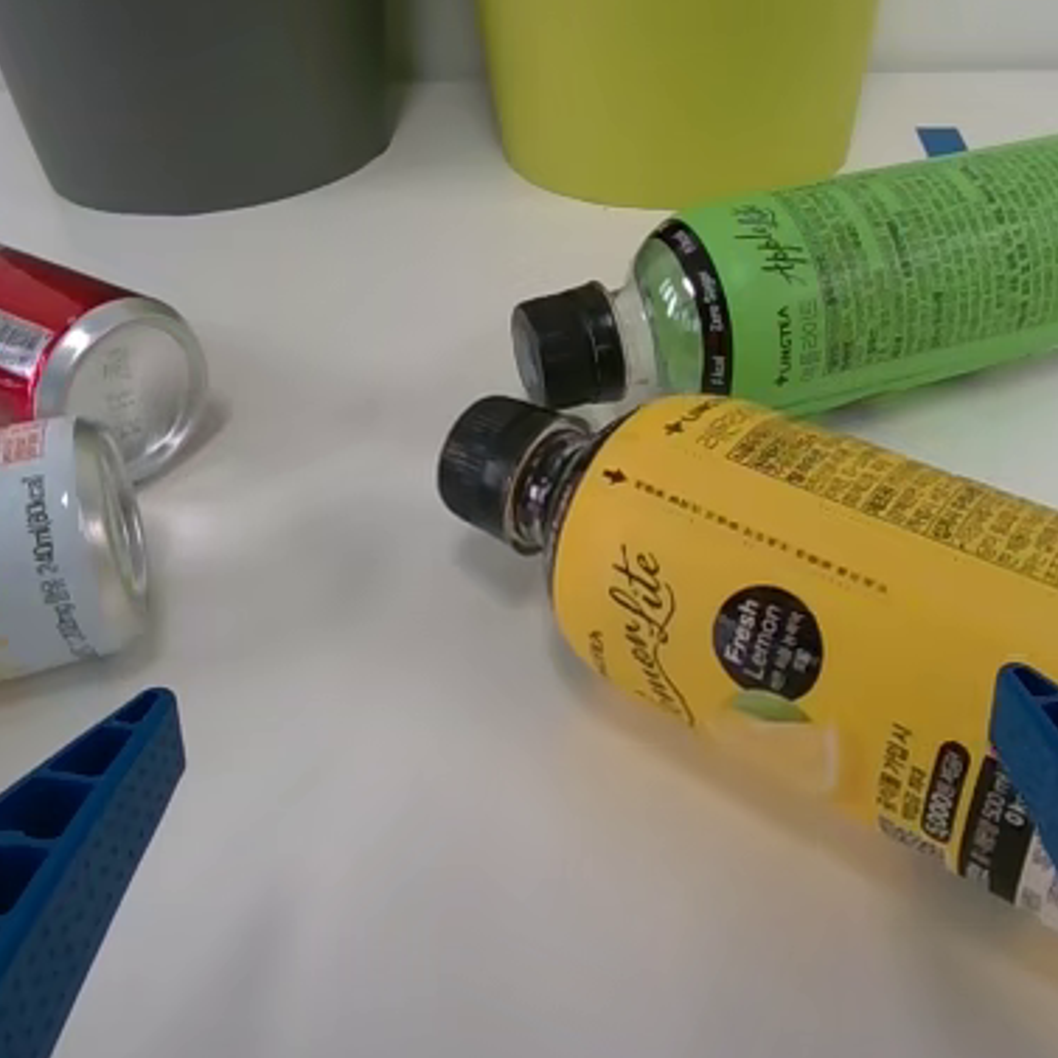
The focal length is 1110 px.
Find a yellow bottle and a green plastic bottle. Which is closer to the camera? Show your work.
Yellow bottle: pixel (857, 627), depth ~ 17.5 cm
Green plastic bottle: pixel (843, 290), depth ~ 28.0 cm
Depths: 17.5 < 28.0
Closer to the camera: yellow bottle
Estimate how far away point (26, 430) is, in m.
0.24
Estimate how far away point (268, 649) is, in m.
0.25
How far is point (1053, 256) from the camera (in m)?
0.30
